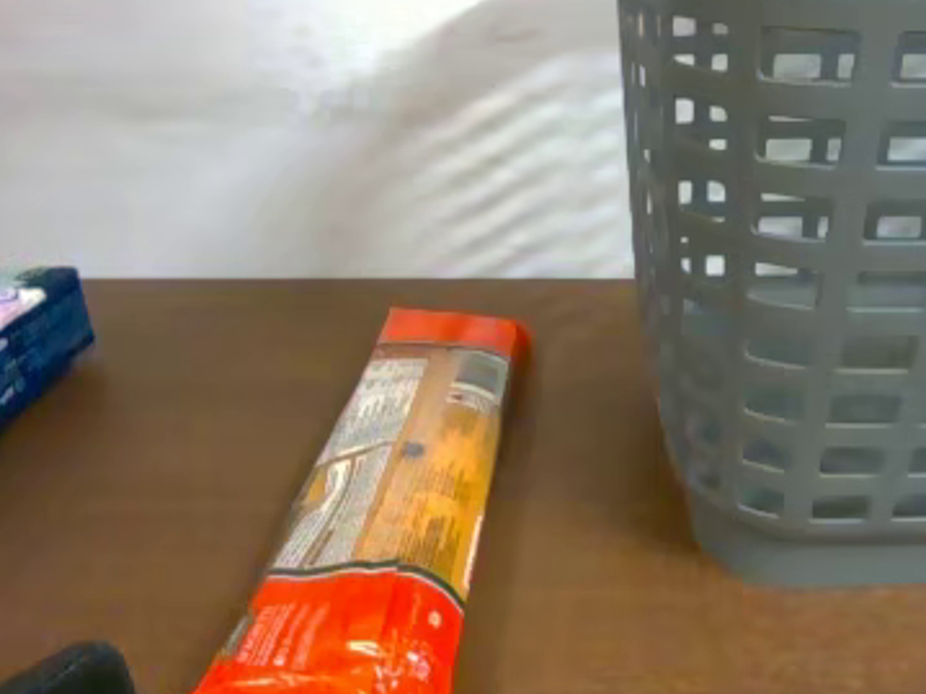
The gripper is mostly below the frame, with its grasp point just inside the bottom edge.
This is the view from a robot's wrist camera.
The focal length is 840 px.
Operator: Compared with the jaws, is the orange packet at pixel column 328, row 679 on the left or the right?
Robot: Left, as far as I can tell.
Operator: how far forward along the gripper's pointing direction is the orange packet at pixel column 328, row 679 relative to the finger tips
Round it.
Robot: Approximately 13 cm.
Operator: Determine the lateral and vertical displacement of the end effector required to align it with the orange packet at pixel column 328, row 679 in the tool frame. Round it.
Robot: Move 8 cm left and 13 cm down.
